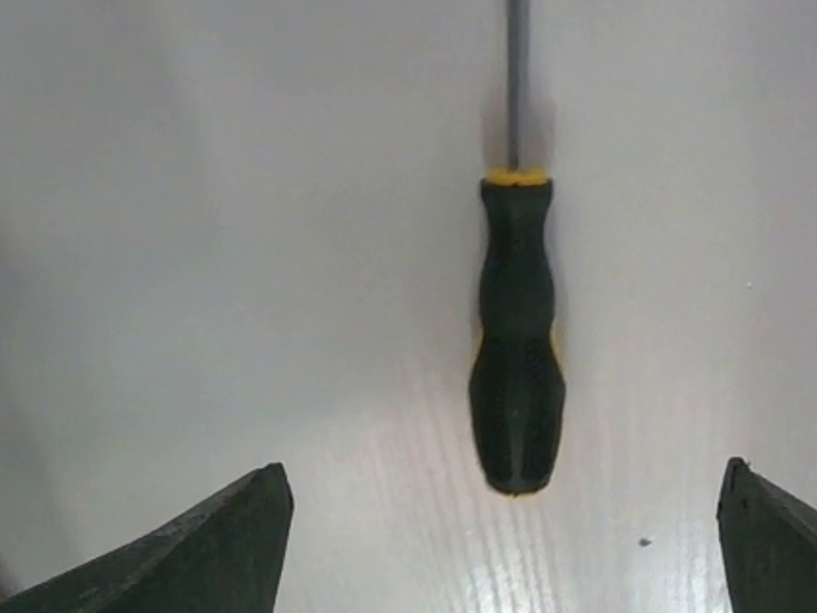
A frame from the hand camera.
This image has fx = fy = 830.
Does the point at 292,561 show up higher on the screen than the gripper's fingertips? no
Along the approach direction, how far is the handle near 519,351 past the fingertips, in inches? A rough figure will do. 2 inches
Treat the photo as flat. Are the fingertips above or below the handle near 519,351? below
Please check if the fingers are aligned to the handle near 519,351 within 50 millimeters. yes
